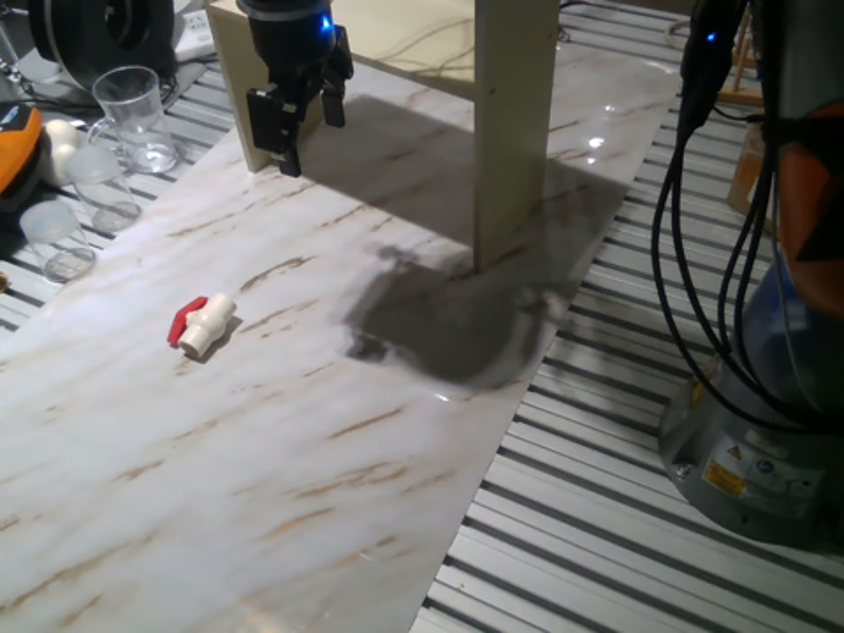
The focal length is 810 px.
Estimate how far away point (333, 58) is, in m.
0.82
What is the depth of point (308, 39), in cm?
71.4
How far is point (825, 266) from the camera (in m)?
0.51
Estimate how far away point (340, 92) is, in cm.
83.1
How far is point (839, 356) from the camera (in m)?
0.55
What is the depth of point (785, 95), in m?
0.50
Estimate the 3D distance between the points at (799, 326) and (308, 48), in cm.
46.5
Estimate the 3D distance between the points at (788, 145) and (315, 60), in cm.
41.5
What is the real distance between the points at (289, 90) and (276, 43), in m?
0.05
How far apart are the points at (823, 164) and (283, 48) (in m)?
0.45
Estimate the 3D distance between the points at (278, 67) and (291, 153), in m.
0.09
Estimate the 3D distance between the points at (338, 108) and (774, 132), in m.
0.47
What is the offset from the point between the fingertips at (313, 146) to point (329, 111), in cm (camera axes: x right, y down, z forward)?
1.5, -4.0, 1.4
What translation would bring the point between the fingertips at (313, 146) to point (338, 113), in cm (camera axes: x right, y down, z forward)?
2.5, -3.7, 1.0
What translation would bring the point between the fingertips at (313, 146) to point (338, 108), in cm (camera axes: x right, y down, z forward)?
2.5, -4.1, 0.5
